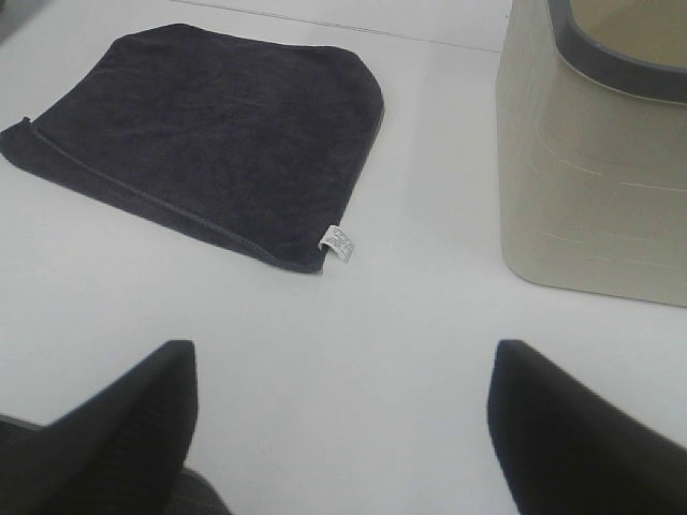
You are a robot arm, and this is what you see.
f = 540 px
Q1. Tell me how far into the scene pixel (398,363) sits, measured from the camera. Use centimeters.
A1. 40.6 centimeters.

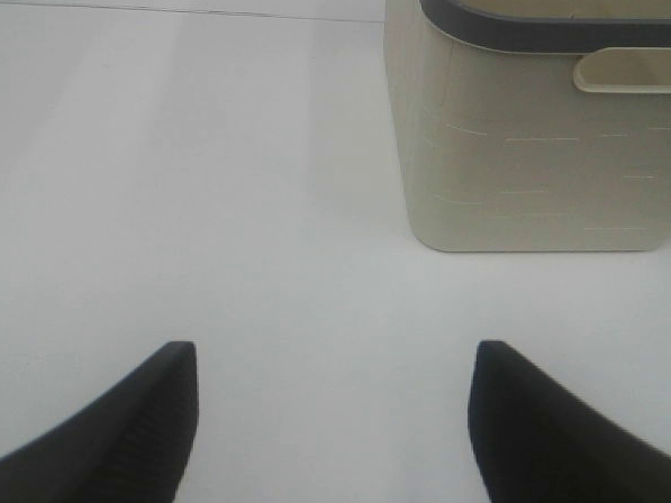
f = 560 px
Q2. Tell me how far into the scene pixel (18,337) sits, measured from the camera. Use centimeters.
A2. 41.4 centimeters.

